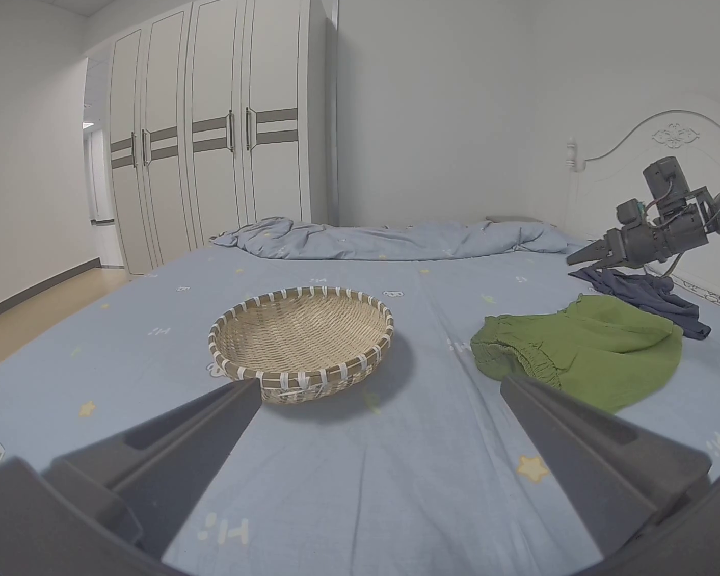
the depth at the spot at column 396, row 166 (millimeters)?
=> around 1729 millimeters
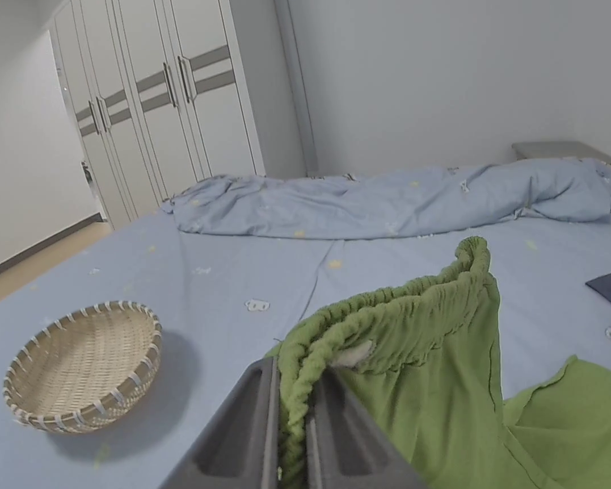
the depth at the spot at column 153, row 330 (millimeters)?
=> around 448 millimeters
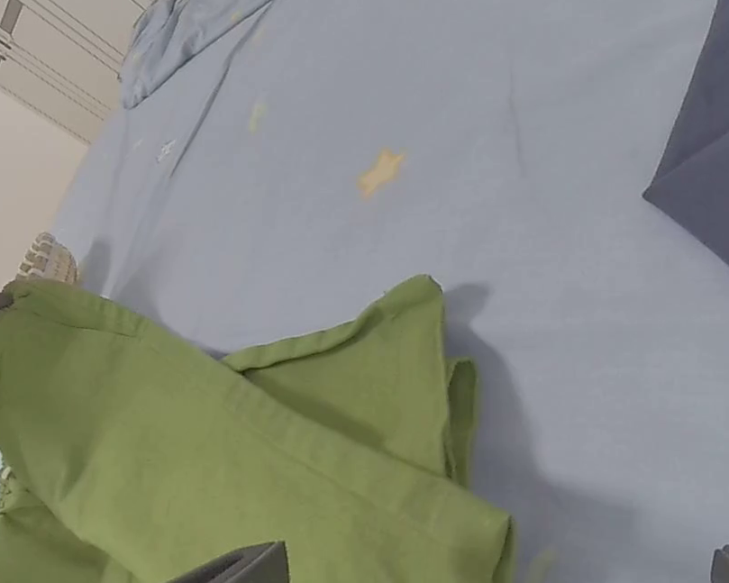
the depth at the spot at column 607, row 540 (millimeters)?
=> around 107 millimeters
